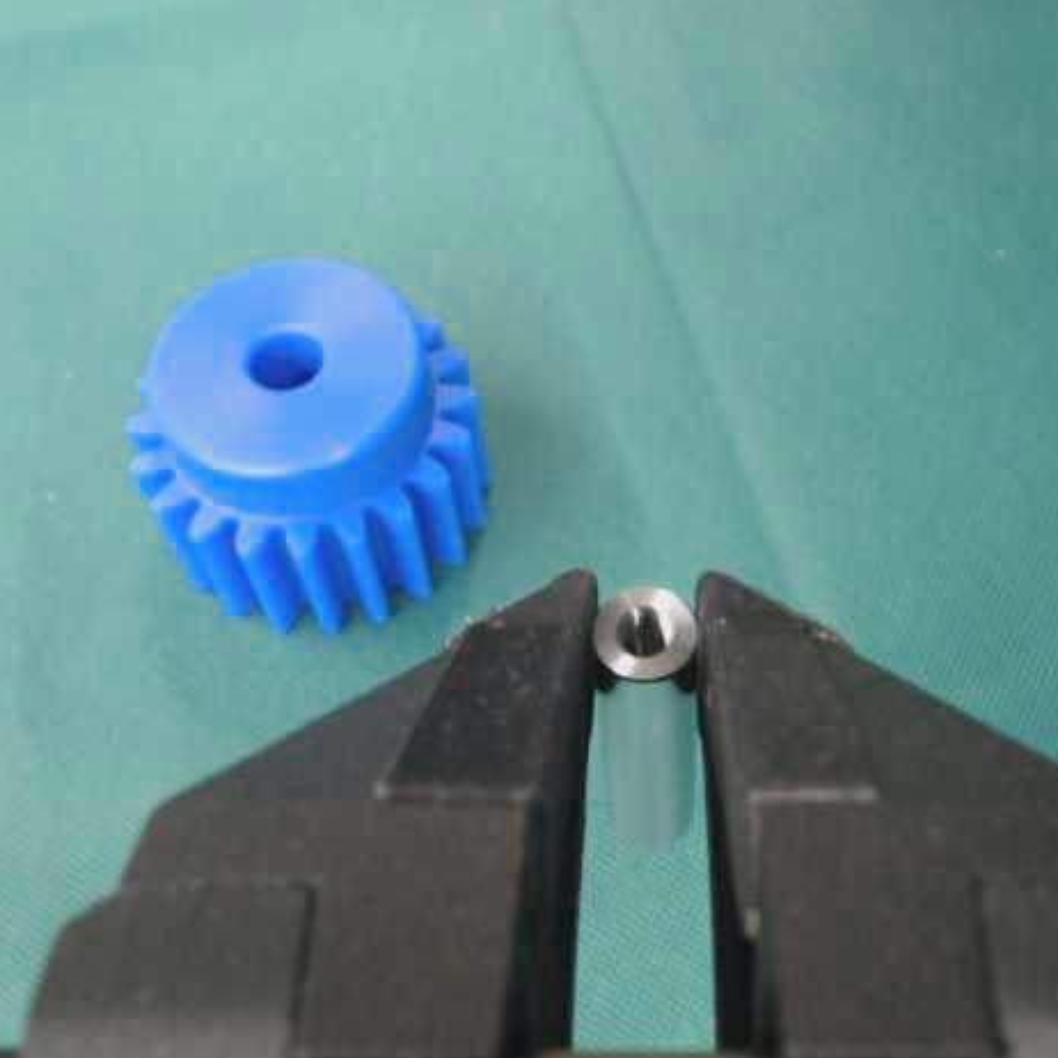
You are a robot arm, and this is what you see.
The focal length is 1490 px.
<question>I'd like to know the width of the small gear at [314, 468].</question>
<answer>Roughly 6.3 cm.</answer>
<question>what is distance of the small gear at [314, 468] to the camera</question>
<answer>I'd say 25.3 cm.</answer>
